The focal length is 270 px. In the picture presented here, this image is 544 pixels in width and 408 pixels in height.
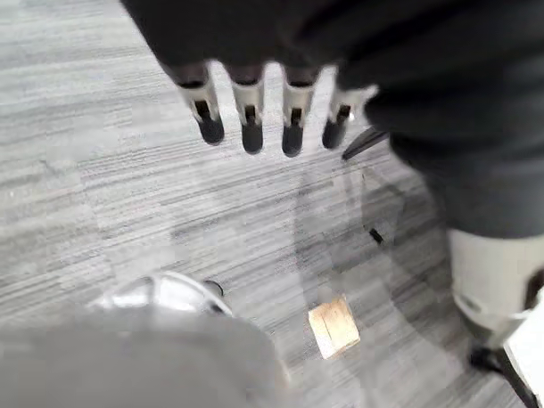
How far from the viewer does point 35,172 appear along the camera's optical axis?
0.495 meters

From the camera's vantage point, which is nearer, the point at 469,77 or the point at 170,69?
the point at 469,77

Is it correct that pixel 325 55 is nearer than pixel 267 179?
Yes

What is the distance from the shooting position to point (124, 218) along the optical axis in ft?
1.704

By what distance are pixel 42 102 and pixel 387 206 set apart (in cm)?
78.4

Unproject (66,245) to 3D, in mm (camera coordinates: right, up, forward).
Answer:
(-359, -73, 485)

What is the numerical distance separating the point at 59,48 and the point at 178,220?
0.407m

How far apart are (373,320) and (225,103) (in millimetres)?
618

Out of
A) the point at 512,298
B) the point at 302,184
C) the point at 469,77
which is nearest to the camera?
the point at 469,77

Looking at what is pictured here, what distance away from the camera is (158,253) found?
0.523 meters

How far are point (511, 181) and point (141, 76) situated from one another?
66.5 cm

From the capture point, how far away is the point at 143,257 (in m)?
0.514

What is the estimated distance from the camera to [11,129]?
497mm

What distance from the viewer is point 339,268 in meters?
0.631

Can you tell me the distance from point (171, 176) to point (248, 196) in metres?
0.162

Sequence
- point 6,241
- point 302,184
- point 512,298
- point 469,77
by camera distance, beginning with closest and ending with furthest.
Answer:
point 469,77
point 512,298
point 6,241
point 302,184

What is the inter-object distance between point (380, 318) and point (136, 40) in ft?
2.738

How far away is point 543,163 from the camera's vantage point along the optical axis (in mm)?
78

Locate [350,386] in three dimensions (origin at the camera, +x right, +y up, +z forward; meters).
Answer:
(0.172, -0.401, 0.577)

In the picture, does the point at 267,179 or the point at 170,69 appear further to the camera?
the point at 267,179

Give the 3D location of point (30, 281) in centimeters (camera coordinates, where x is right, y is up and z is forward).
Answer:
(-40.2, -13.0, 46.1)

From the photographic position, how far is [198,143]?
594 millimetres

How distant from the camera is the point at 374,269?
25.95 inches
